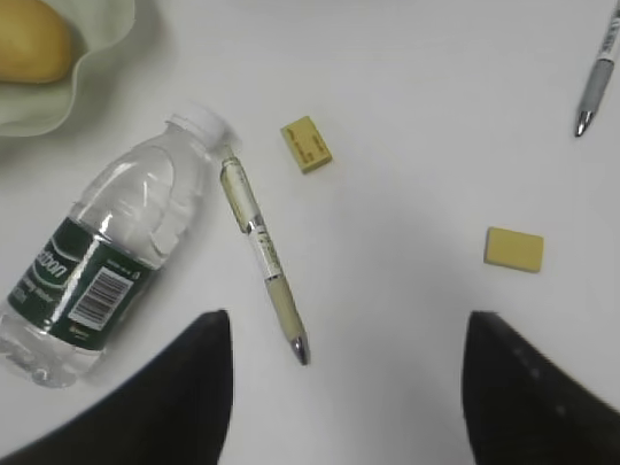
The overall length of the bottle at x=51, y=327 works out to 18 cm.
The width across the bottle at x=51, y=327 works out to 6 cm.
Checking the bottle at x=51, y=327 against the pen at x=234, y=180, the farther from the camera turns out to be the pen.
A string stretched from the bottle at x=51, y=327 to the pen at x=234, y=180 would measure 13 cm.
